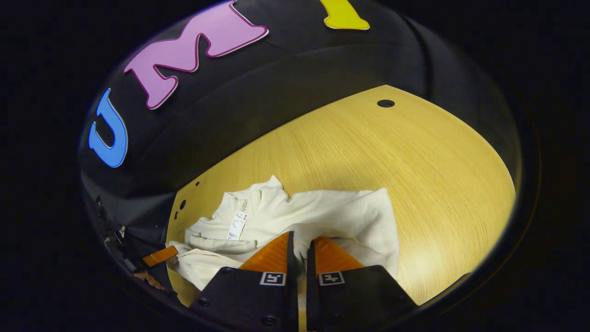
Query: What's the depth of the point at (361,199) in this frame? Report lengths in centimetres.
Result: 20.4 centimetres
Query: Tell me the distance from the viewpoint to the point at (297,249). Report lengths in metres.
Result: 0.100 metres
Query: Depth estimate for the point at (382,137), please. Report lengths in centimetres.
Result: 28.3 centimetres
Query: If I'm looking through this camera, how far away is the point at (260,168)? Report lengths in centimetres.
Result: 40.0 centimetres
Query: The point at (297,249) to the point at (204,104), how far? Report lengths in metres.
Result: 0.420 metres
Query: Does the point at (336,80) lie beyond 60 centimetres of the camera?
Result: No
